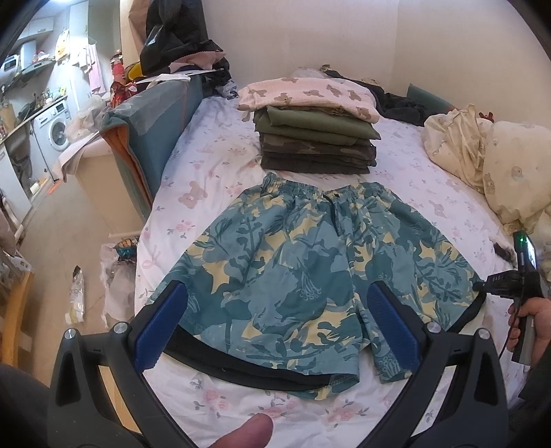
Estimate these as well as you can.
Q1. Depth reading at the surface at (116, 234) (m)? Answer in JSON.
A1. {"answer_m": 0.710}

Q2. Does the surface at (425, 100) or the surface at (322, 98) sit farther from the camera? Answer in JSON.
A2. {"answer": "surface at (425, 100)"}

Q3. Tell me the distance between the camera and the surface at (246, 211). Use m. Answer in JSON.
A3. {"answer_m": 0.380}

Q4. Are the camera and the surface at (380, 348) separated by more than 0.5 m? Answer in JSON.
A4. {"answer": false}

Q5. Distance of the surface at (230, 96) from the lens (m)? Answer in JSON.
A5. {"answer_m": 1.034}

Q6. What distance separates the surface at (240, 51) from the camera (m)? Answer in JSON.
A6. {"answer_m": 1.062}

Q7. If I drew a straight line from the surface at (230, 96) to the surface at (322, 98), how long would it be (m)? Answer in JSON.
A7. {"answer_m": 0.845}

